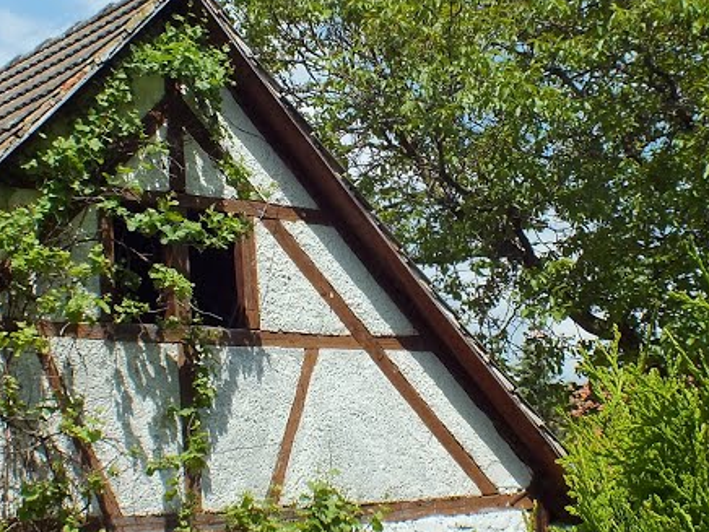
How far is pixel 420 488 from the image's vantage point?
8.75 meters

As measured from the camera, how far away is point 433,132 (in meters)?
17.5

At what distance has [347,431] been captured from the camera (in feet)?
28.0

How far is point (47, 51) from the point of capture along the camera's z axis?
1015 cm

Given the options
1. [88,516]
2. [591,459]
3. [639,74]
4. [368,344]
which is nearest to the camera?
[591,459]

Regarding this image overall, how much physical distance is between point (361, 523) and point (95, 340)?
2.10 meters

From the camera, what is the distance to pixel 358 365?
28.6 ft

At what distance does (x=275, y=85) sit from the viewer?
28.6 feet

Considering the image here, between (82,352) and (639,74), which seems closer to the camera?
(82,352)

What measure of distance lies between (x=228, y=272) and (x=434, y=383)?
1.65m

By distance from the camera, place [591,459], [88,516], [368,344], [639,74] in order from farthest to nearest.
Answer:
[639,74]
[368,344]
[88,516]
[591,459]

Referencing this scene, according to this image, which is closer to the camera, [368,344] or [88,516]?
[88,516]

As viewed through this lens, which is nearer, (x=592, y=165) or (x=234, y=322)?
(x=234, y=322)

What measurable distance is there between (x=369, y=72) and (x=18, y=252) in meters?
11.7

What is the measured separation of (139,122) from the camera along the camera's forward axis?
795 centimetres

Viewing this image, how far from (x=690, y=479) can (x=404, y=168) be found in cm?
1440

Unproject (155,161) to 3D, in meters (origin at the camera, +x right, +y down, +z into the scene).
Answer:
(-1.26, -0.66, 8.19)

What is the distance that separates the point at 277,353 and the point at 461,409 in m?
1.47

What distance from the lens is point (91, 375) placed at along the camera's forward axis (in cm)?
764

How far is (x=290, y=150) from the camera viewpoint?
885 centimetres

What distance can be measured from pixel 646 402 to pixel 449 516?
3934 millimetres

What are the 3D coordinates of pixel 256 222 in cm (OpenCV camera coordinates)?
(-65, -29, 859)

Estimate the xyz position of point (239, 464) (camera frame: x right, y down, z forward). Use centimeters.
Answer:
(-71, 123, 809)
